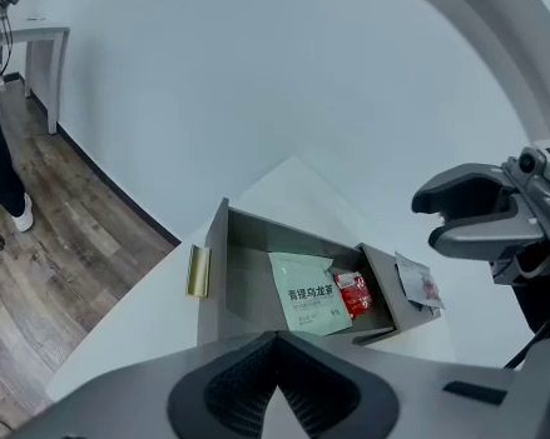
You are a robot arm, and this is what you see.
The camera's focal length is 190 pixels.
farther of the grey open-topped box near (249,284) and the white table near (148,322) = grey open-topped box
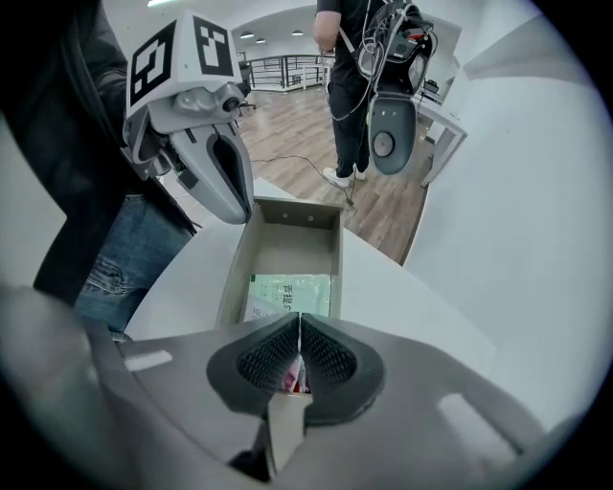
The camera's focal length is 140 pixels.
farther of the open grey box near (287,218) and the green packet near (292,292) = open grey box
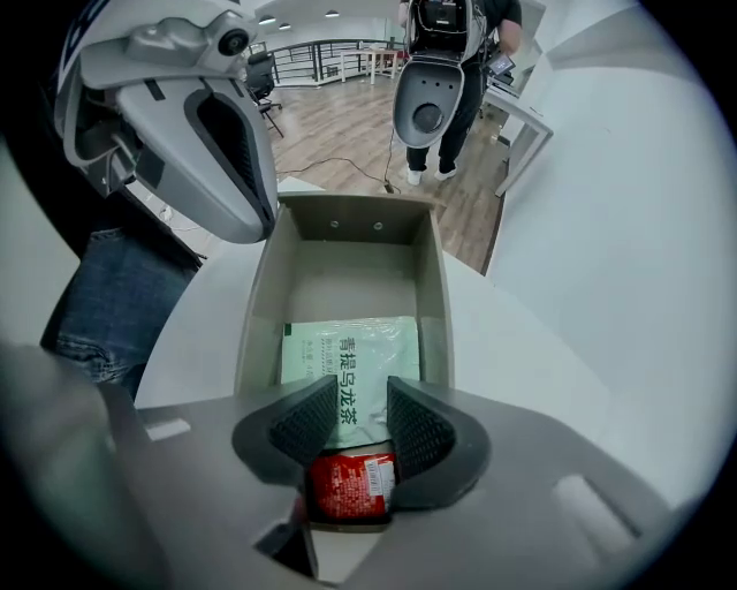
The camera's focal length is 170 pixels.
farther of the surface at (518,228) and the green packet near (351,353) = surface at (518,228)
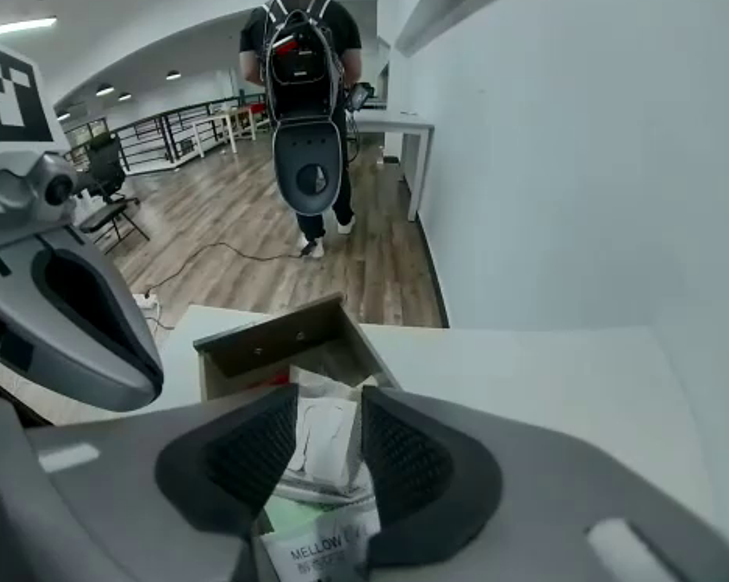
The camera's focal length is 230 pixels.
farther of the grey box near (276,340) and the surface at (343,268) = surface at (343,268)
